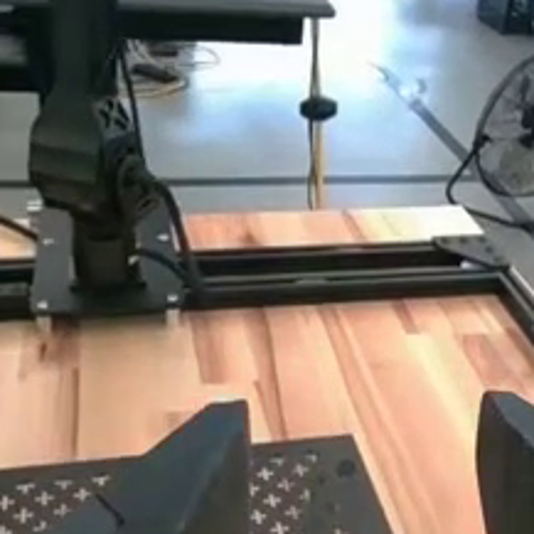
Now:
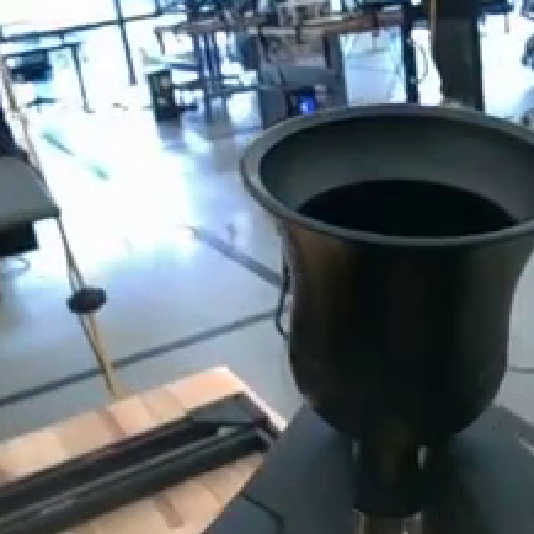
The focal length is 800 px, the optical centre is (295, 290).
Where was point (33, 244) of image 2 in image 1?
[292, 39]
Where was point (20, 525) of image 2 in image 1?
[274, 287]
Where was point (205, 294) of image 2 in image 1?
[381, 140]
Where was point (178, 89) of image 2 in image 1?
out of view
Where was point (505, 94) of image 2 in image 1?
out of view
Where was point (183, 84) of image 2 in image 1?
out of view
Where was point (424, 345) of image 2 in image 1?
moved
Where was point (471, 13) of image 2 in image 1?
out of view
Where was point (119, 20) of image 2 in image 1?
out of view
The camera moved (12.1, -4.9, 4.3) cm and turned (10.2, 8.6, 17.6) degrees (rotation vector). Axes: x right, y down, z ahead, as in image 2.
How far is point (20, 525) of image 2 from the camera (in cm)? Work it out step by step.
Same point in image 1: (274, 287)
Lens distortion: small
With the camera's turn undone = (274, 287) rotated by (-10.2, -8.6, -17.6) degrees = (175, 455)
Parallax in x = 175 - 20 = 155 px
Pixels from centre = 175 - 295 = -120 px
Depth = (focal length * move right - pixels from centre * move ahead) / parallax = (800 * 12.1 - (-120) * 4.3) / 155 = (9680 - (-516)) / 155 = 10196 / 155 = 65.8 cm
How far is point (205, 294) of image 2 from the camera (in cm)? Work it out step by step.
Same point in image 1: (381, 140)
Lens distortion: small
With the camera's turn undone = (381, 140) rotated by (-10.2, -8.6, -17.6) degrees = (235, 282)
Parallax in x = 235 - 205 = 30 px
Pixels from centre = 235 - 295 = -60 px
Depth = (focal length * move right - pixels from centre * move ahead) / parallax = (800 * 12.1 - (-60) * 4.3) / 30 = (9680 - (-258)) / 30 = 9938 / 30 = 331.3 cm
